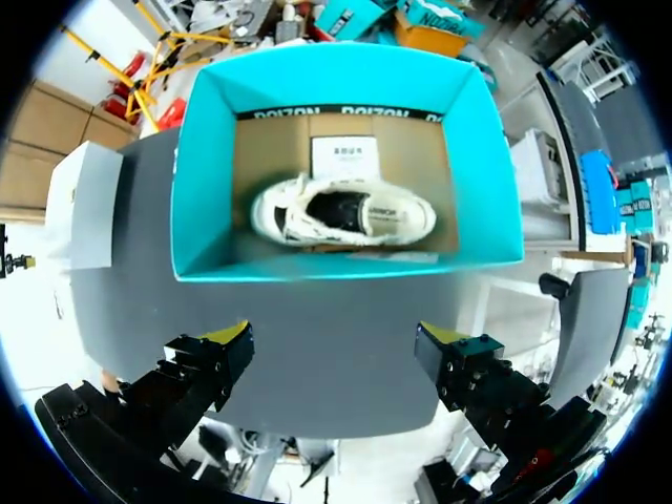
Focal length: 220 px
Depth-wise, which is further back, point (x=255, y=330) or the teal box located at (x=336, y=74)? point (x=255, y=330)
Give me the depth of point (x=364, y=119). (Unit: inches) 13.4
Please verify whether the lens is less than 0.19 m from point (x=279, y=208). no
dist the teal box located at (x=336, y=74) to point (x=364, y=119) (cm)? 11.0
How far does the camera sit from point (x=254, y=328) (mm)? 349
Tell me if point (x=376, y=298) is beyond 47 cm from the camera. no
